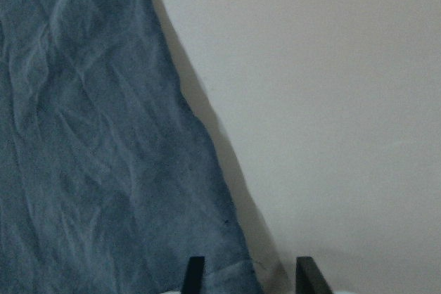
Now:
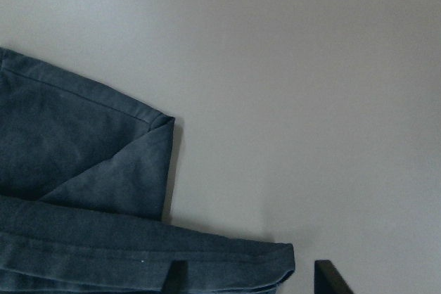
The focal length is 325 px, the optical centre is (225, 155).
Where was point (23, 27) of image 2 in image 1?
out of view
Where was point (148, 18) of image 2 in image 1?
out of view
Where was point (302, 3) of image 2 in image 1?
out of view
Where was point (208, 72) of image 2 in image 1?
out of view
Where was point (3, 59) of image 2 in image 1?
out of view
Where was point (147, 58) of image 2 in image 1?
out of view
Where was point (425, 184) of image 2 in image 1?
out of view
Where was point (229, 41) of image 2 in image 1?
out of view
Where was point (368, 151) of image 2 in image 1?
out of view
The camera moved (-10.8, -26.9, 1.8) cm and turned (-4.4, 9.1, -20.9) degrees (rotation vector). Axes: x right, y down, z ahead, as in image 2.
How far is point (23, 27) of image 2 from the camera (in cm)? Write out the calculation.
In image 1: out of view, so can't triangulate
Depth by eye: about 28.3 cm
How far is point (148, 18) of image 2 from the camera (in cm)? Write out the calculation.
In image 1: out of view, so can't triangulate
Depth by eye: about 27.7 cm
